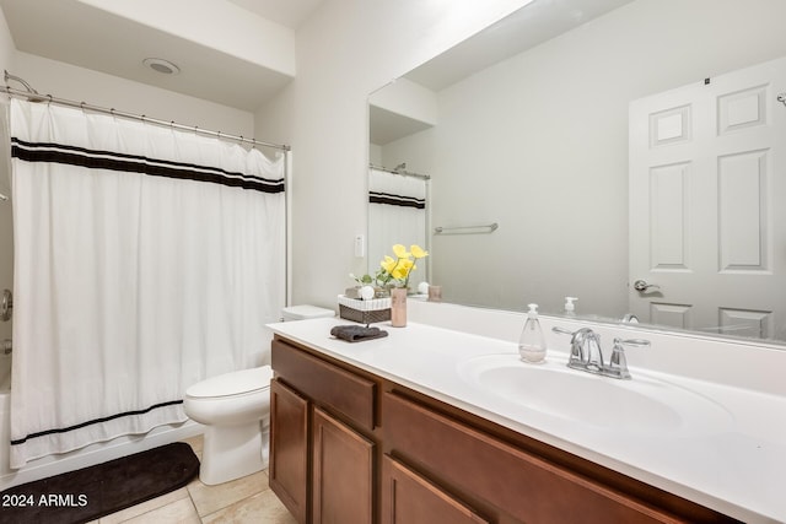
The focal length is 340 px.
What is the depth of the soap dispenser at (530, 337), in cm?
100.9
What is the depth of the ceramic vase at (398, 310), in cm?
150.7
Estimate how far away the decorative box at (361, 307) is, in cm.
155.6
